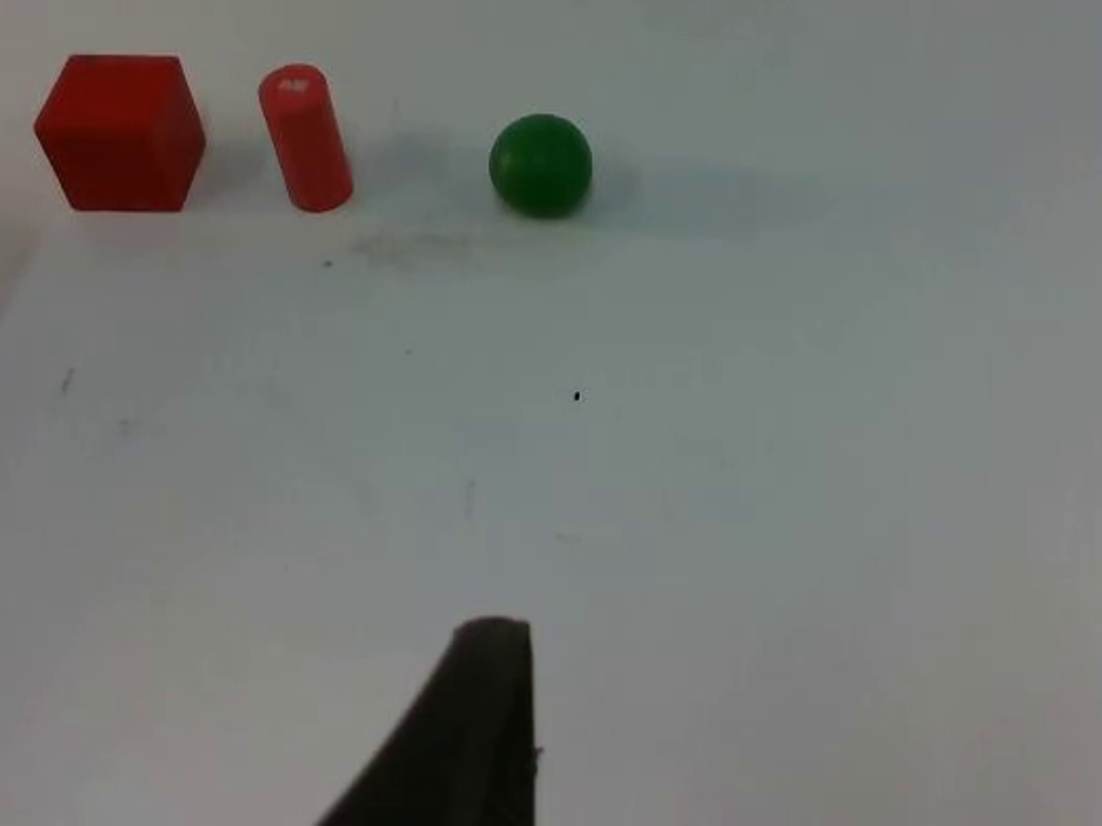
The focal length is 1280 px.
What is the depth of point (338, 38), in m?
0.656
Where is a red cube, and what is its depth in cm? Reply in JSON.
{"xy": [116, 125], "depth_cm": 54.1}
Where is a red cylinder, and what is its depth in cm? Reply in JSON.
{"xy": [296, 93], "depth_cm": 53.2}
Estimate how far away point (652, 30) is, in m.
0.648
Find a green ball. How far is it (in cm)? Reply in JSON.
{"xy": [538, 156], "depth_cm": 54.0}
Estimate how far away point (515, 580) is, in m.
0.446
